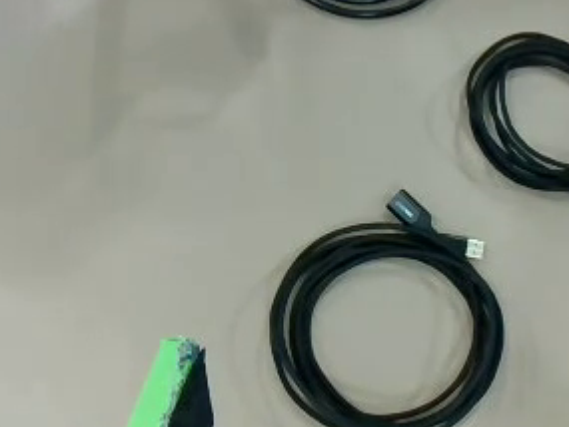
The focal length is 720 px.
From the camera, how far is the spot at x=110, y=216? Approx. 0.504 meters.
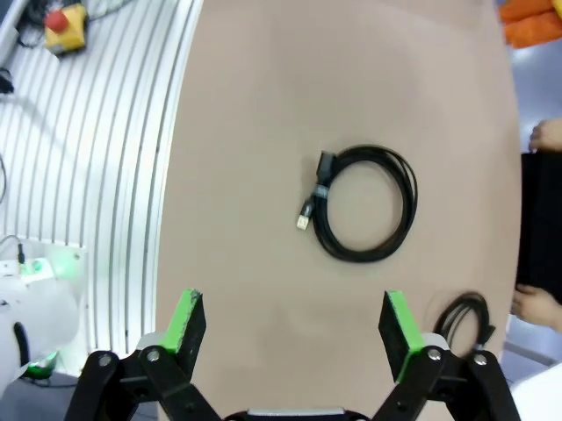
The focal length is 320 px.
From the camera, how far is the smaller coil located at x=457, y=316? Approx. 0.432 meters.
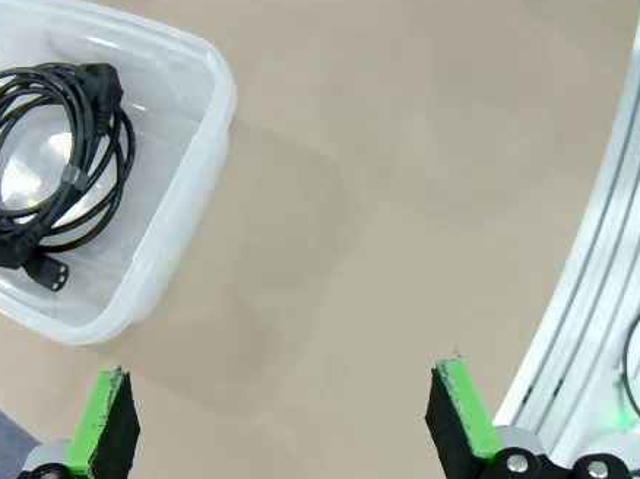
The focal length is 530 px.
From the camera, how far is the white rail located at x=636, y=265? Approx. 0.553 meters.
